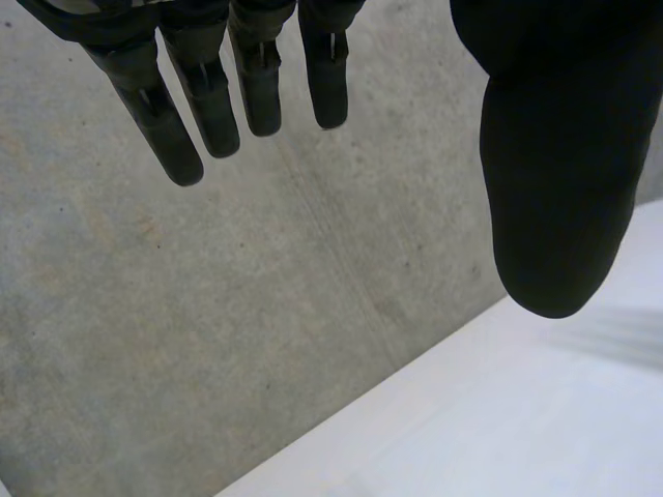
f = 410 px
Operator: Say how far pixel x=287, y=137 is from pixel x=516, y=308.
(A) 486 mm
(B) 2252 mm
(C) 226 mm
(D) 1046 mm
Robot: (A) 486 mm
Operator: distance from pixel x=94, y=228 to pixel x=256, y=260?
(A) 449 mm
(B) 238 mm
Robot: (B) 238 mm
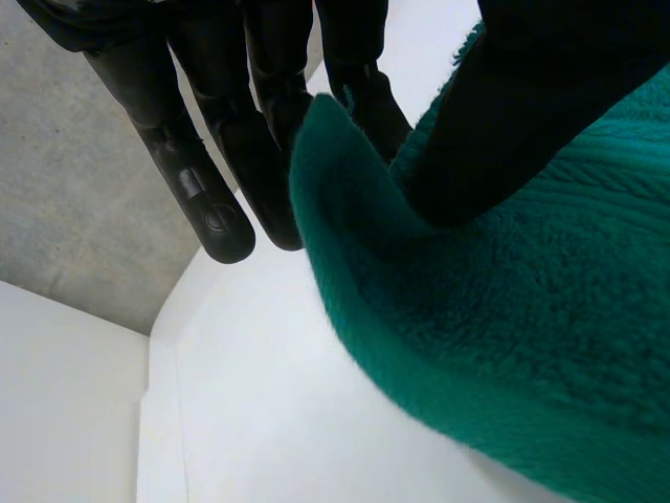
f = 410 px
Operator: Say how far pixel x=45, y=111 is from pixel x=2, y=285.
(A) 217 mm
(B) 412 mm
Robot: (A) 217 mm
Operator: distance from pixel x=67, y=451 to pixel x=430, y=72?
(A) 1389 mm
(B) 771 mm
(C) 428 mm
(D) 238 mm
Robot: (C) 428 mm
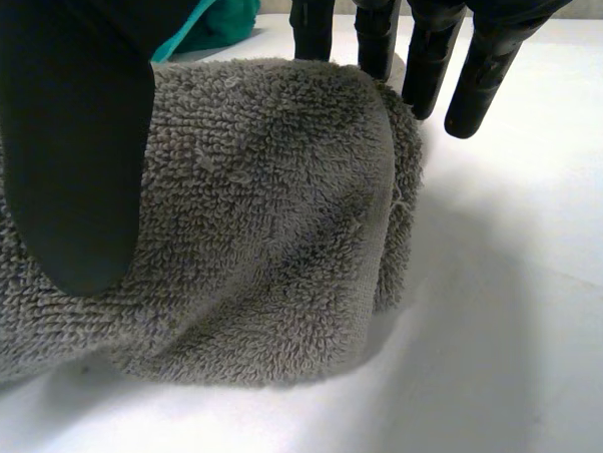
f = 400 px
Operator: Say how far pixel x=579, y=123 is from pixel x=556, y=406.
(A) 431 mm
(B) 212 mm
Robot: (B) 212 mm
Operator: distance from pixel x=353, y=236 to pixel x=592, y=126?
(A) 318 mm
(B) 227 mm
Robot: (B) 227 mm
